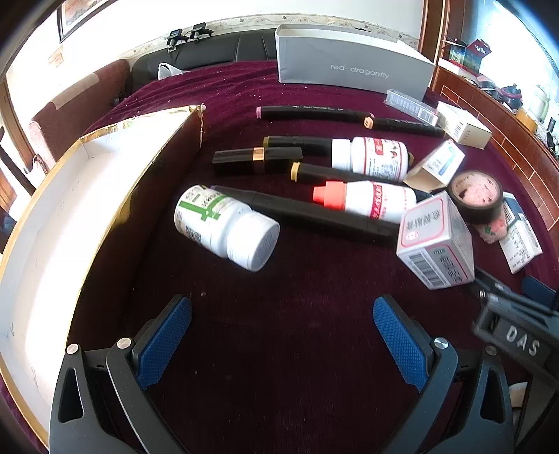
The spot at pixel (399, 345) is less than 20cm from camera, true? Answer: Yep
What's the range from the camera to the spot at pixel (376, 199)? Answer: ~12.6cm
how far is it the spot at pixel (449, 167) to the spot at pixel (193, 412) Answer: ~28.7cm
